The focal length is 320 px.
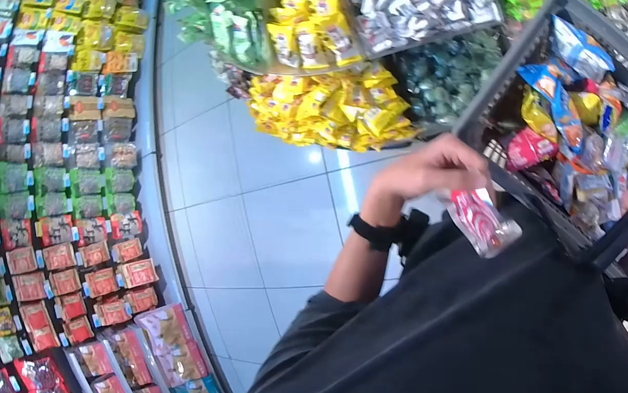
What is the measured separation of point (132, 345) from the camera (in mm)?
1661

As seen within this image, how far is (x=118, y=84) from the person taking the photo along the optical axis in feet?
6.333

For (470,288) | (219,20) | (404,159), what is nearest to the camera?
(470,288)

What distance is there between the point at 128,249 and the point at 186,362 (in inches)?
35.00

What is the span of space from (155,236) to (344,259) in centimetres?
214.8

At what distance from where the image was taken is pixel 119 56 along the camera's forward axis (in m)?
1.873

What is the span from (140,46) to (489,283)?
270.8cm

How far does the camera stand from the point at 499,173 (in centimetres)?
41.7

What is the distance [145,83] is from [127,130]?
0.448 meters

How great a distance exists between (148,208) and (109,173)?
0.437m

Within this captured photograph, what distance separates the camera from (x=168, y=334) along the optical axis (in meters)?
1.902

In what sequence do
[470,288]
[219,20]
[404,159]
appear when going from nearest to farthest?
[470,288] → [404,159] → [219,20]

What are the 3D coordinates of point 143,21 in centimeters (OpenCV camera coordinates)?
(-148.6, -134.7, 205.1)

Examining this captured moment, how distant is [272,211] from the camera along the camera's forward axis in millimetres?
1830

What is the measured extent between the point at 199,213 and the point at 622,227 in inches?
85.43

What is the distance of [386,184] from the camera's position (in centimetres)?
37.0

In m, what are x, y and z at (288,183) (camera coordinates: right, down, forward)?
(-0.141, -0.067, 1.743)

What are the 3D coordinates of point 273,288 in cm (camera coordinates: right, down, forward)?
(-25.6, 55.9, 186.8)

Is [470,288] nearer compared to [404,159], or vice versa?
[470,288]

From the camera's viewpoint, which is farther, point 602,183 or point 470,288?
point 602,183

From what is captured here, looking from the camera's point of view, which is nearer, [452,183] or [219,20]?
[452,183]

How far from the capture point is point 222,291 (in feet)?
6.746

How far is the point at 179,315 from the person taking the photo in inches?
80.85
